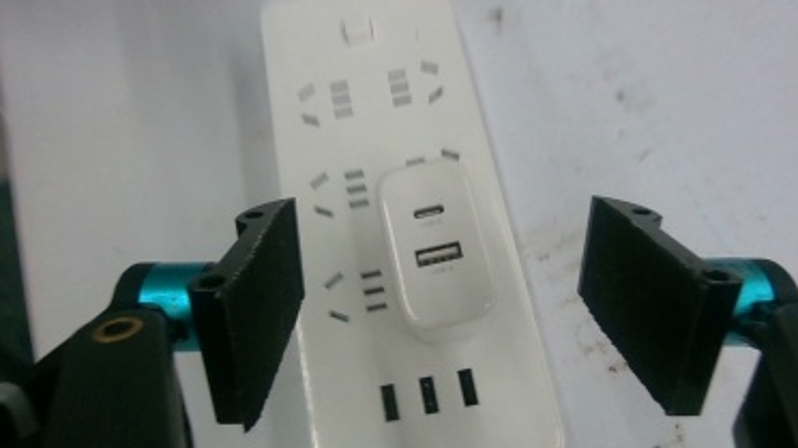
the charger at (434, 241) end-to-end length: 6.9 cm
the charger at (434, 241) aperture needed: 3.5 cm
the charger at (434, 241) camera distance: 17.8 cm
